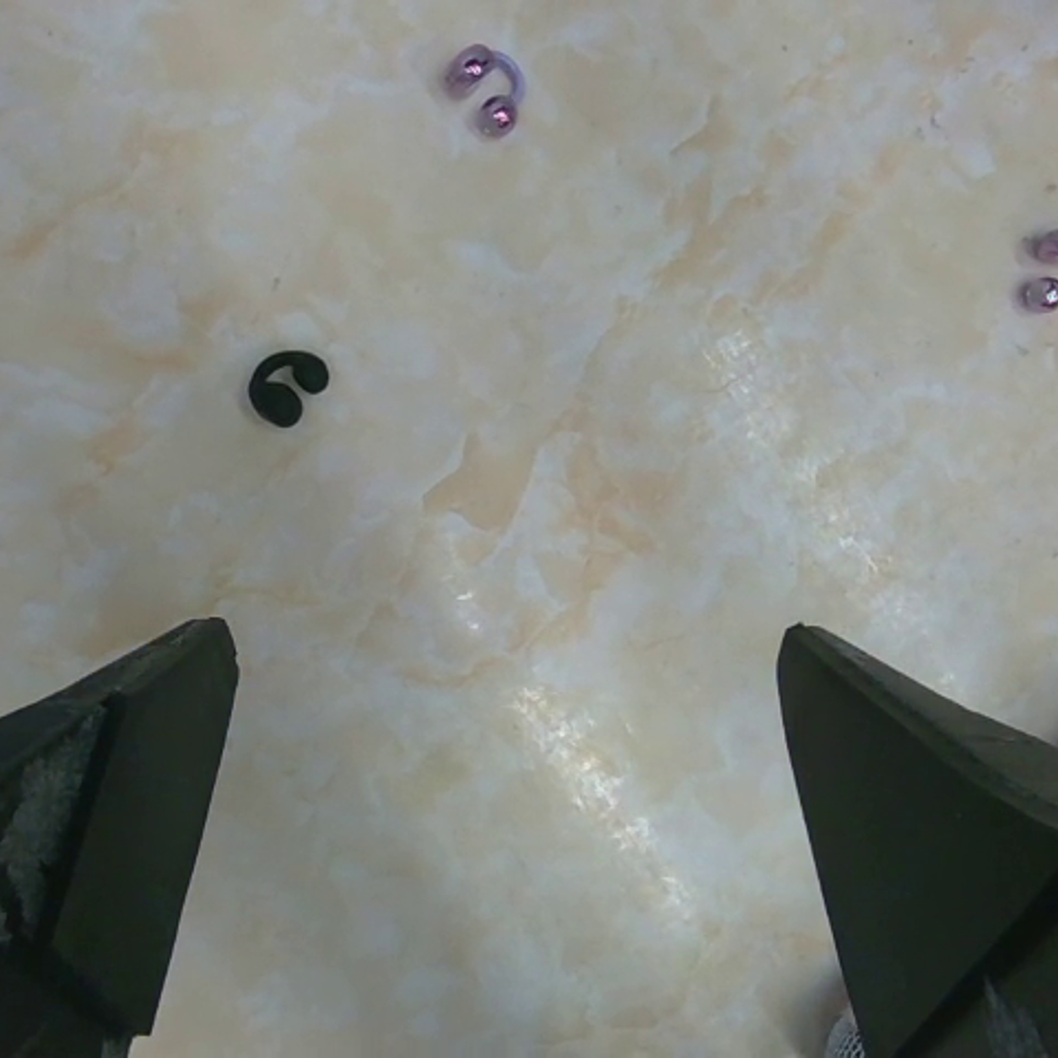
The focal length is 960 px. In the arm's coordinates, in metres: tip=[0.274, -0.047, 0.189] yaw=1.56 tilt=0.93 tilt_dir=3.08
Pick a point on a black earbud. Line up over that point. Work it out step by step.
Black earbud: pixel (272, 397)
Going straight down, the gripper lands at: (462, 615)
Error right in the picture ≈ -0.064 m
Error up in the picture ≈ 0.072 m
Picture right, in the arm's axes = (cos(yaw), sin(yaw)) = (cos(1.56), sin(1.56)) = (0.011, 1.000)
Picture up, in the arm's axes = (-sin(yaw), cos(yaw)) = (-1.000, 0.011)
Move = error right × picture right + error up × picture up = -0.064 × (0.011, 1.000) + 0.072 × (-1.000, 0.011) = (-0.073, -0.063) m
New position = tip + move = (0.274, -0.047) + (-0.073, -0.063) = (0.201, -0.110) m
Distance to move = √((-0.073)² + (-0.063)²) = 0.096 m
Lined up before moving (within 0.02 m)? 0.096 ≥ 0.02, so no
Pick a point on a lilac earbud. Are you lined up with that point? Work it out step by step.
Lilac earbud: pixel (479, 60)
Going straight down, the gripper lands at: (462, 615)
Error right in the picture ≈ 0.004 m
Error up in the picture ≈ 0.187 m
Picture right, in the arm's axes = (cos(yaw), sin(yaw)) = (cos(1.56), sin(1.56)) = (0.011, 1.000)
Picture up, in the arm's axes = (-sin(yaw), cos(yaw)) = (-1.000, 0.011)
Move = error right × picture right + error up × picture up = 0.004 × (0.011, 1.000) + 0.187 × (-1.000, 0.011) = (-0.187, 0.006) m
New position = tip + move = (0.274, -0.047) + (-0.187, 0.006) = (0.087, -0.041) m
Distance to move = √((-0.187)² + 0.006²) = 0.187 m
Lined up (within 0.02 m)? 0.187 ≥ 0.02, so no
